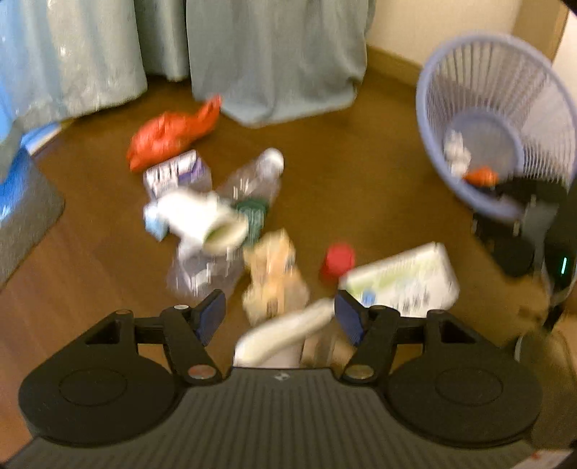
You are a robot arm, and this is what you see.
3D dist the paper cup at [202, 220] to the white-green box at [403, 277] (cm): 19.9
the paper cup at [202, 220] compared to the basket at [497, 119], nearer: paper cup
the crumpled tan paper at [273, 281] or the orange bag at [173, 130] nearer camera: crumpled tan paper
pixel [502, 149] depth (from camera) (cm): 35.1
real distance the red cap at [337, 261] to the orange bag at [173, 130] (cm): 28.5
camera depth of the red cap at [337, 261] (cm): 26.8
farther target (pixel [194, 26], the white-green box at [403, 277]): pixel [194, 26]
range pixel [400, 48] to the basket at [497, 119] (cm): 43.2
